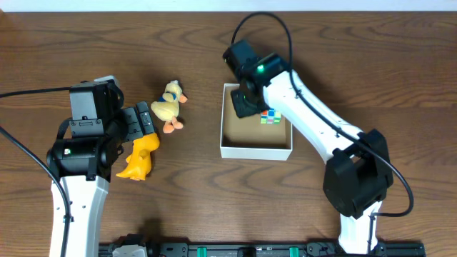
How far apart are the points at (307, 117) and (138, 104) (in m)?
0.334
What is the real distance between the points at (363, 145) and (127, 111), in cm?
42.5
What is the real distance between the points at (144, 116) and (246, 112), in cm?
23.6
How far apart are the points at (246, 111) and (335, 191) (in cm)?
31.4
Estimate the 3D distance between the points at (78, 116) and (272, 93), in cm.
31.4
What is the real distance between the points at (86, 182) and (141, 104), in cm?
24.4
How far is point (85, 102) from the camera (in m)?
0.495
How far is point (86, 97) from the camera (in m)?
0.493
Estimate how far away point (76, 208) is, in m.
0.429
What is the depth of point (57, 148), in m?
0.460
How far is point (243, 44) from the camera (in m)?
0.658
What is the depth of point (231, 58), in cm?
67.5
